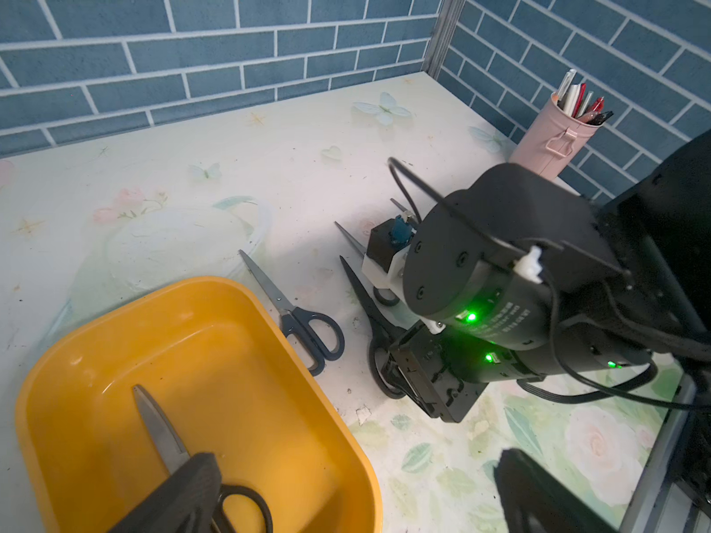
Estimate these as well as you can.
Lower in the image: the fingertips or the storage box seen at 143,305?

the fingertips

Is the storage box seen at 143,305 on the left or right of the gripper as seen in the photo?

left

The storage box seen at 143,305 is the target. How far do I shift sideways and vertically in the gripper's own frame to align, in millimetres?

left by 172mm, down by 35mm

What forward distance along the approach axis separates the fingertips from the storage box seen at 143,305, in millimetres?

approx. 145mm

